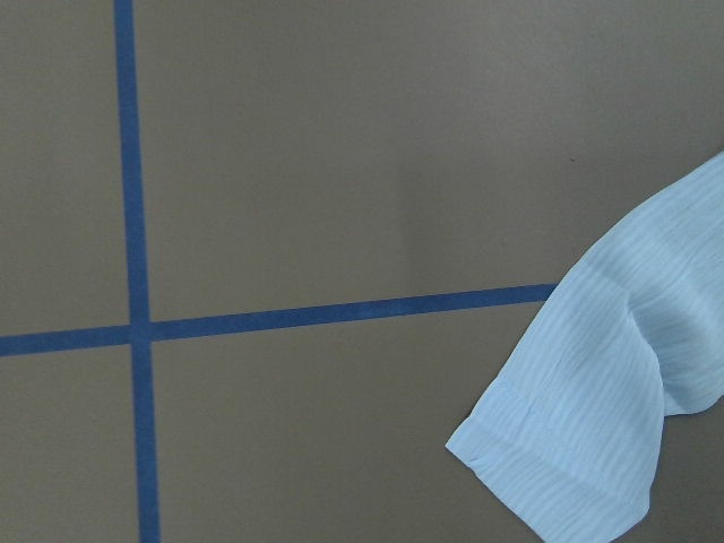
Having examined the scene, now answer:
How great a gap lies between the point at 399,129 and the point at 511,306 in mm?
123

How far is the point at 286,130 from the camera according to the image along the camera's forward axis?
29.8 cm

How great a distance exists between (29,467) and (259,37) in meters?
0.257

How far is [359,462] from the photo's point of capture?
28.6cm

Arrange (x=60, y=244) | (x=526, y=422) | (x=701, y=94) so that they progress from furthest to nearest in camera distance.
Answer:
(x=701, y=94), (x=526, y=422), (x=60, y=244)

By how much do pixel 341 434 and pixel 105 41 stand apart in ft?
0.821

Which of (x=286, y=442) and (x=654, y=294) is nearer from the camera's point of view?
(x=286, y=442)

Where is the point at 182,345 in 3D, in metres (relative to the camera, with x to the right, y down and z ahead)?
(-0.094, 0.037, 0.277)

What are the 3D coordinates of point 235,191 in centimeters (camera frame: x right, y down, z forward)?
(-7.0, -4.6, 28.9)

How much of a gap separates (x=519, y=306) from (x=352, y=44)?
18.3cm

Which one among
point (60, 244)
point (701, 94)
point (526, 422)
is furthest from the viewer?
point (701, 94)

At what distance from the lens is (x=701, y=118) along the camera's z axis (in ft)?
1.133

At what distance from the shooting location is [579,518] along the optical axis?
29.6 centimetres

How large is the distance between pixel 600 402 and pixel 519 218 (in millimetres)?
115

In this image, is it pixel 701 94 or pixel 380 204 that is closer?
pixel 380 204

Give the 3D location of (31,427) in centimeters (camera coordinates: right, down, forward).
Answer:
(-16.5, 7.6, 26.0)

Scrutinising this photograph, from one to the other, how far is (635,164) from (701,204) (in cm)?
5.0

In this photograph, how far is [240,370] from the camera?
0.280 m

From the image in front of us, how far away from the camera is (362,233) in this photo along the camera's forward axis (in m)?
0.299

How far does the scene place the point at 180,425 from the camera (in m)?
0.272

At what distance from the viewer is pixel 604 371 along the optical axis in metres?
0.298

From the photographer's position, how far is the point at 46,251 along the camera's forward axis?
0.270 metres
